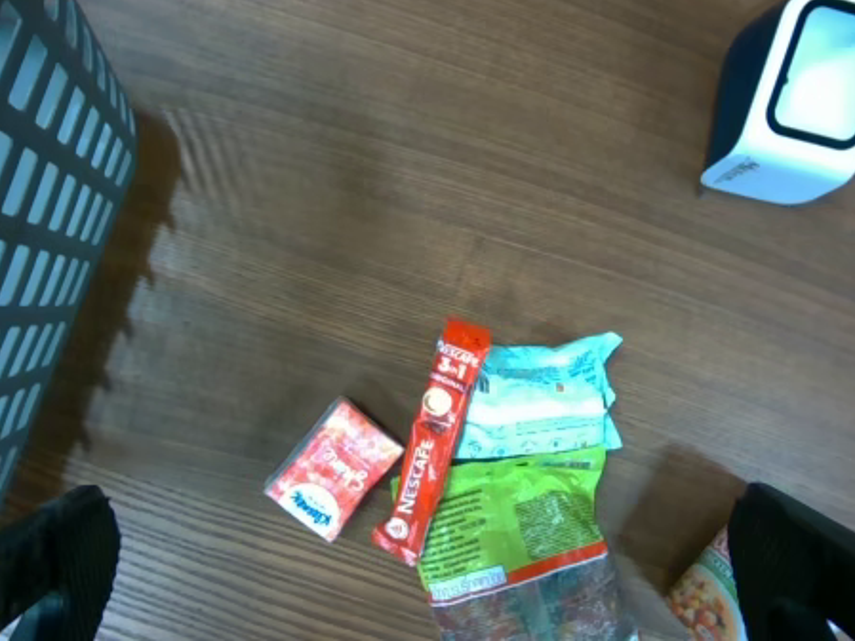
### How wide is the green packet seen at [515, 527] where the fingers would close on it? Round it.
Around 8cm across.

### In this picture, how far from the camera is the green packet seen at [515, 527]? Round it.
Estimated at 40cm.

